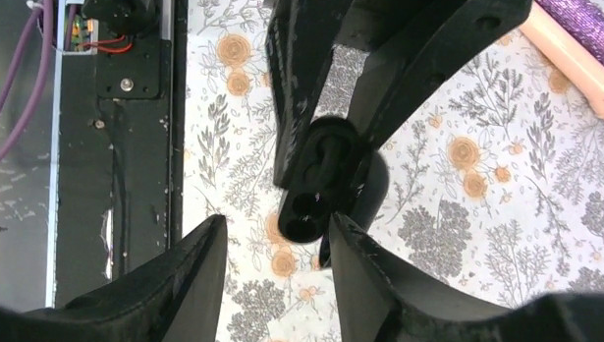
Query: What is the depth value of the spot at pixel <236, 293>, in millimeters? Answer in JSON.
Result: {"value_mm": 476}
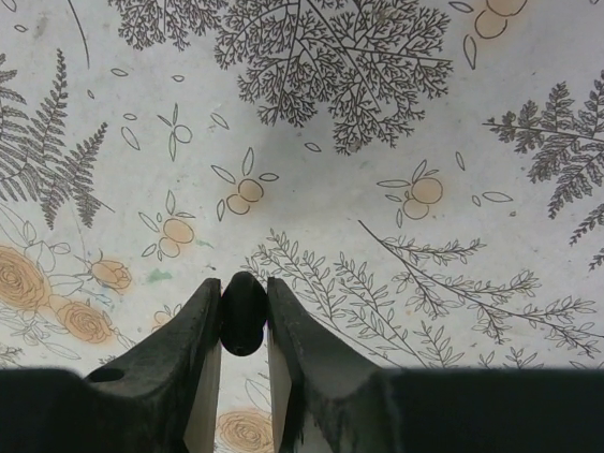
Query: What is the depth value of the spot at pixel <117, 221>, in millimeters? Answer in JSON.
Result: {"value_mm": 185}
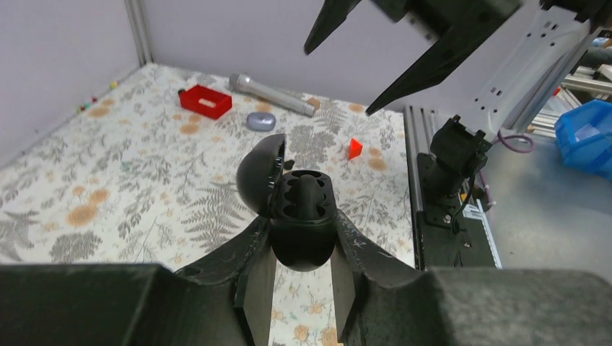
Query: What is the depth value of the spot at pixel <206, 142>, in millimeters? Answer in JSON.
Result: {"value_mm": 634}
